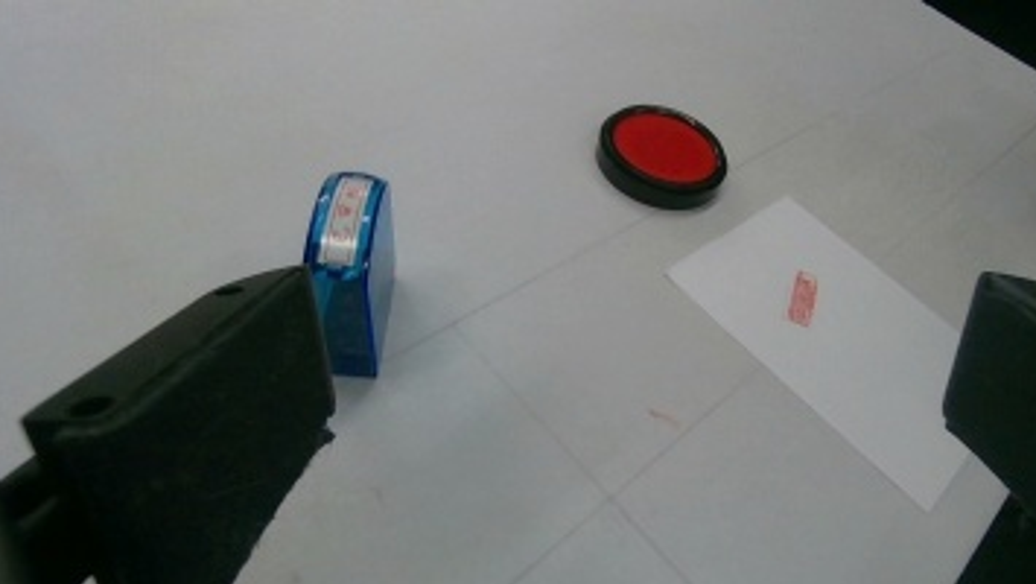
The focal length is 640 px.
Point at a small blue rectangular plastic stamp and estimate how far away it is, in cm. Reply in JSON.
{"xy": [348, 252], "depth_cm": 19.0}
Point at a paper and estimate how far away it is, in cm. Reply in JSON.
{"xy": [839, 328], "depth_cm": 30.0}
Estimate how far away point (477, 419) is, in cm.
23.0
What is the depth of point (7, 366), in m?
0.202
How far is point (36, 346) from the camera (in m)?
0.208
